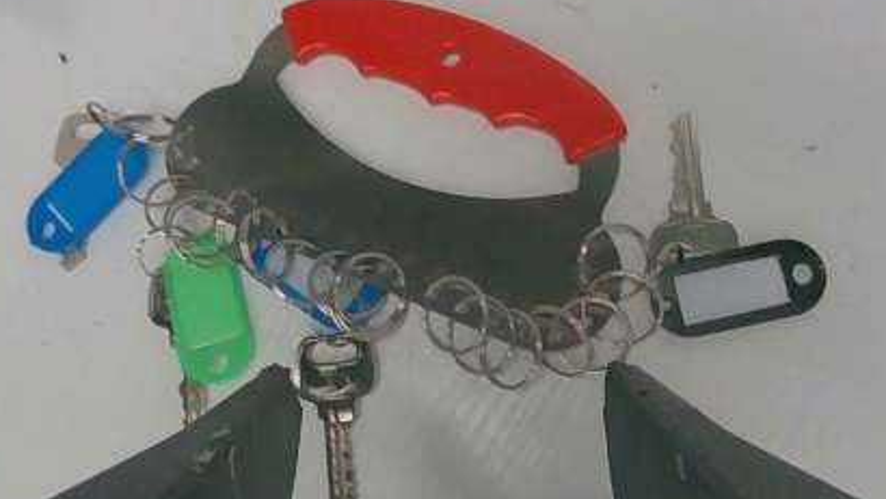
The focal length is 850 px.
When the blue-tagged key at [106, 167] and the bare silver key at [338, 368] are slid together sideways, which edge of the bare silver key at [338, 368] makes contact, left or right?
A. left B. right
A
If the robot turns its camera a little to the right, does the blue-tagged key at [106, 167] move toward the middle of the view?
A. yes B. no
B
